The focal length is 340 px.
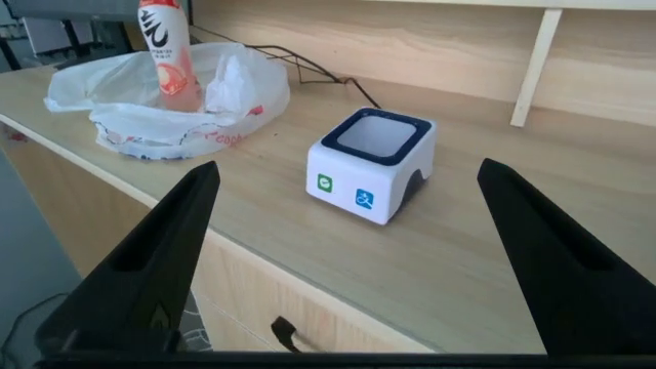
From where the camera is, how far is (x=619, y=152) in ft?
1.378

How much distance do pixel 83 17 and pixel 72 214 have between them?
0.567 meters

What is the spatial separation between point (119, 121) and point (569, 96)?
654 millimetres

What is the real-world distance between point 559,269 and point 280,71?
49.1 centimetres

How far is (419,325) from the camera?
0.751 feet

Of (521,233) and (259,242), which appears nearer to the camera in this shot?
(521,233)

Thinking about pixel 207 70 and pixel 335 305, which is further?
pixel 207 70

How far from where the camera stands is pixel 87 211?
3.454 ft

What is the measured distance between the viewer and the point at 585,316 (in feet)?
0.234

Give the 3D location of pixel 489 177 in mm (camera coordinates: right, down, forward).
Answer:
(54, -3, 110)

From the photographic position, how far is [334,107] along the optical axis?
0.572m

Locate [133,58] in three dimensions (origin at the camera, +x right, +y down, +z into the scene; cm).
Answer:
(-32.4, -21.7, 55.6)

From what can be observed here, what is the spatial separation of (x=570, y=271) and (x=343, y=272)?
20.4 centimetres

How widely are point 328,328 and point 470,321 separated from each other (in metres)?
0.111

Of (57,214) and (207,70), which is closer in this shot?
(207,70)

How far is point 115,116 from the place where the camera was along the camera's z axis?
0.440 m

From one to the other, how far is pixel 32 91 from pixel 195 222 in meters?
0.870

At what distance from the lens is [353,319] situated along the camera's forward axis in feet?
0.809

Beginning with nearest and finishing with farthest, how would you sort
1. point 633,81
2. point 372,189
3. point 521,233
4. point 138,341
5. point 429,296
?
1. point 138,341
2. point 521,233
3. point 429,296
4. point 372,189
5. point 633,81

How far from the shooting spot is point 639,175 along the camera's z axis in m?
0.375

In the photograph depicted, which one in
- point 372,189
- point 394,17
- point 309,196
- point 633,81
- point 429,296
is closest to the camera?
point 429,296

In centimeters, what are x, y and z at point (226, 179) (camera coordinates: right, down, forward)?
(-11.7, -0.9, 38.8)

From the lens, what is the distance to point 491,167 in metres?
0.110
